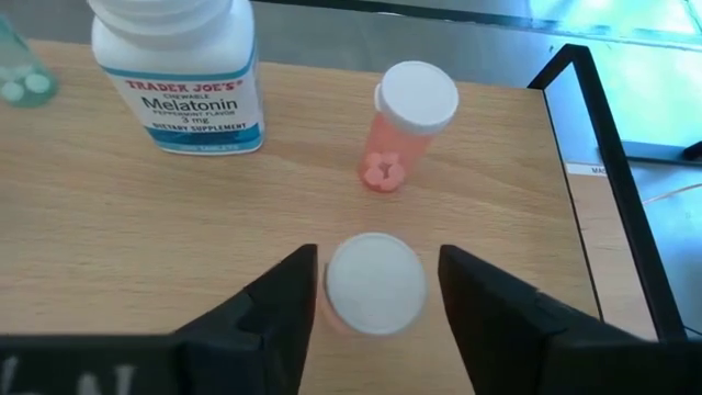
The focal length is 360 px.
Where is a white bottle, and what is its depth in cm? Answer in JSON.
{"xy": [173, 45], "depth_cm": 11.1}
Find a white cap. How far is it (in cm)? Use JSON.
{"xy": [374, 278], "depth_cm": 8.8}
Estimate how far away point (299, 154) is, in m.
0.175
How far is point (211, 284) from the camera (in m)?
0.143
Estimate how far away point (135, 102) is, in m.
0.134
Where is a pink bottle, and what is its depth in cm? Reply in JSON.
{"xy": [415, 89], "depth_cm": 11.6}
